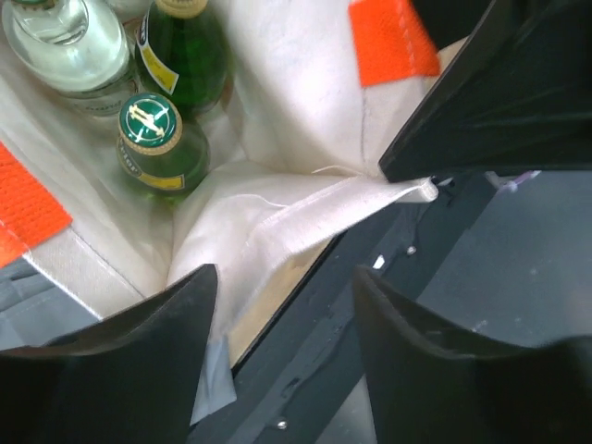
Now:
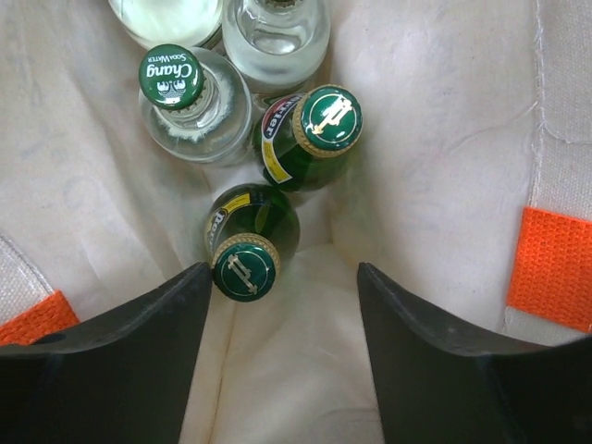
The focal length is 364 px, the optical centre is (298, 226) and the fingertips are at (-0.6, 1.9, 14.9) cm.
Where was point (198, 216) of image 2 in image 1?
[112, 162]
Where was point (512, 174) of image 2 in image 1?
out of view
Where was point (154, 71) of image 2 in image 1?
out of view
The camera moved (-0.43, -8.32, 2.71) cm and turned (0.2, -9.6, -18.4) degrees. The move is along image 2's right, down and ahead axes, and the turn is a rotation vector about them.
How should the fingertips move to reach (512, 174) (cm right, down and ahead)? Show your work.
In image 1: out of view, so can't triangulate
Depth ≈ 13.3 cm
Right of the camera = (x - centre x) × depth / focal length = (512 - 298) × 13.3 / 364 = 7.8 cm
Down from the camera = (y - centre y) × depth / focal length = (174 - 226) × 13.3 / 364 = -1.9 cm
Offset = (right, down, depth) - fingertips = (7.8, -1.9, 13.3) - (-0.6, 1.9, 14.9) = (8.4, -3.8, -1.6) cm
Is that point where the fingertips would close? no
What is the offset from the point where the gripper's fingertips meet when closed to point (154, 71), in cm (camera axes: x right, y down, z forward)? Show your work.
In image 1: out of view, so can't triangulate
Depth ≈ 15.0 cm
Right of the camera = (x - centre x) × depth / focal length = (154 - 298) × 15.0 / 364 = -5.9 cm
Down from the camera = (y - centre y) × depth / focal length = (71 - 226) × 15.0 / 364 = -6.4 cm
Offset = (right, down, depth) - fingertips = (-5.9, -6.4, 15.0) - (-0.6, 1.9, 14.9) = (-5.3, -8.3, 0.1) cm
Is that point where the fingertips would close? no
